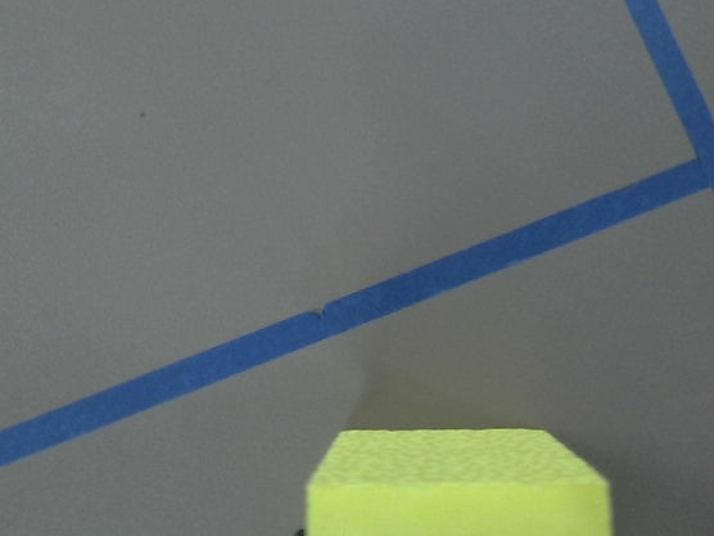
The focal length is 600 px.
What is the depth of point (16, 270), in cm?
18.6
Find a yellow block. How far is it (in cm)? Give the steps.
Location: (455, 485)
Edge pixels: (308, 482), (608, 482)
Span in pixels = 608 - 308 = 300 px
Actual span ≈ 6.0 cm
Depth = focal length * actual span / span in pixels = 600 * 6.0 / 300 = 12.0 cm
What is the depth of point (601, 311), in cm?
18.4
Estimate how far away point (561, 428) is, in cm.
18.0
